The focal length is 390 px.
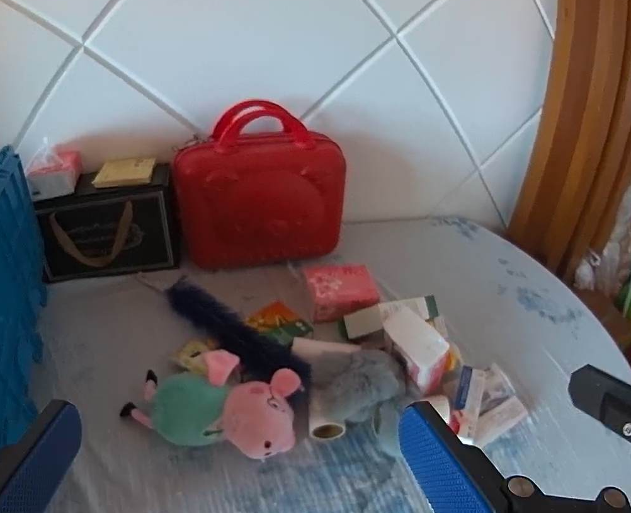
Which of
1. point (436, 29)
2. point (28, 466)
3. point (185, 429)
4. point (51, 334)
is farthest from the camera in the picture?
point (436, 29)

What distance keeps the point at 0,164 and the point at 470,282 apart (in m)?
0.883

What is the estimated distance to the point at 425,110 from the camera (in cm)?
82.3

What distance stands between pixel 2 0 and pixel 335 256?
84.3 cm

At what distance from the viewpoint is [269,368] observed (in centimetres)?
50.8

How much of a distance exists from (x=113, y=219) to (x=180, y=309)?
0.670 feet

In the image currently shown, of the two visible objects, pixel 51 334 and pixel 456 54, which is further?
pixel 456 54

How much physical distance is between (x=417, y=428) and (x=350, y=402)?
353mm

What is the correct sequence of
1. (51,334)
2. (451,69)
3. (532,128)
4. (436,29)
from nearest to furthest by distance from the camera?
(51,334)
(436,29)
(451,69)
(532,128)

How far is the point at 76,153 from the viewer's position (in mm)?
621

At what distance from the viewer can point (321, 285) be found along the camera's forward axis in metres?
0.645

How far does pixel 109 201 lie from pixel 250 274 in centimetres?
29.4

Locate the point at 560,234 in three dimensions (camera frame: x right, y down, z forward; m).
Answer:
(0.747, -0.082, 1.000)

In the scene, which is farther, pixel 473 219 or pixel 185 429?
pixel 473 219

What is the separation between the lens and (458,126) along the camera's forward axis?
2.867 ft

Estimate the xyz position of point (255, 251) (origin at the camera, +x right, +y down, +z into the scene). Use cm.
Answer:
(-10.9, -0.9, 70.1)

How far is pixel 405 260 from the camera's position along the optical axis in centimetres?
82.1

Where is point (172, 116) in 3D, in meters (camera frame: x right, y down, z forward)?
(-0.260, -0.271, 0.668)

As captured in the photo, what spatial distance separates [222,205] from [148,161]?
0.624ft

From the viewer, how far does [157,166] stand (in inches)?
26.56

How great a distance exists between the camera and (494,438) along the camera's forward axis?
1.522ft

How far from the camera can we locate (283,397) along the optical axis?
1.496 feet

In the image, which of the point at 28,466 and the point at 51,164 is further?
the point at 51,164
